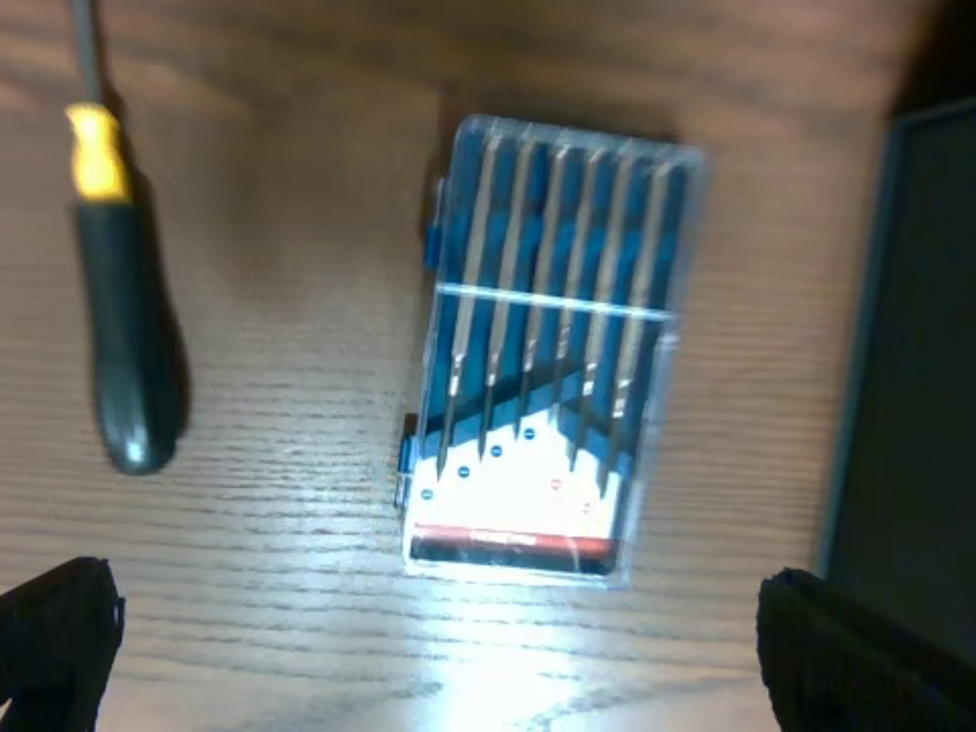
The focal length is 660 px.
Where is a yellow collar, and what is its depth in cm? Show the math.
Location: (100, 159)
Edge pixels: (95, 105), (102, 200)
Size in pixels = √((102 − 95)² + (200 − 105)²) = 95 px
Physical size ≈ 2.5 cm
Distance = focal length × physical size ÷ size in pixels = 660 × 2.5 ÷ 95 = 17.4 cm
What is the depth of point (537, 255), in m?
0.198
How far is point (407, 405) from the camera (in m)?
0.206
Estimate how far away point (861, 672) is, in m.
0.072
